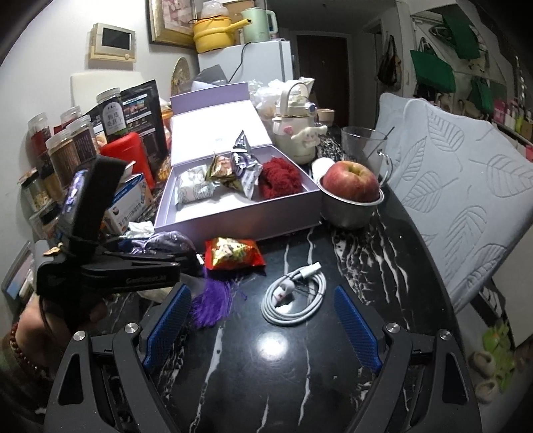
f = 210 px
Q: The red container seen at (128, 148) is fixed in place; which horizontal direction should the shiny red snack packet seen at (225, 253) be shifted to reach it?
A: left
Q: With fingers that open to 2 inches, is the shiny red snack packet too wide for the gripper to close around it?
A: no
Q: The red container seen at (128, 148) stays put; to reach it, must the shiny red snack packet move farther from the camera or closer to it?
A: farther
